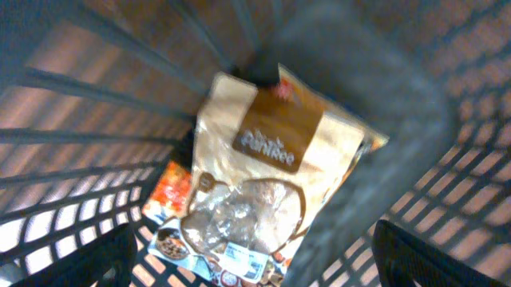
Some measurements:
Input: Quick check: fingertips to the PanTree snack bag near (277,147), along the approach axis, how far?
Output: approximately 15.3 centimeters
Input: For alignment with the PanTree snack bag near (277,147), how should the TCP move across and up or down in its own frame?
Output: 2.1 centimeters to the right, 4.1 centimeters down
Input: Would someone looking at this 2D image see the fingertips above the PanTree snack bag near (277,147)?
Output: no
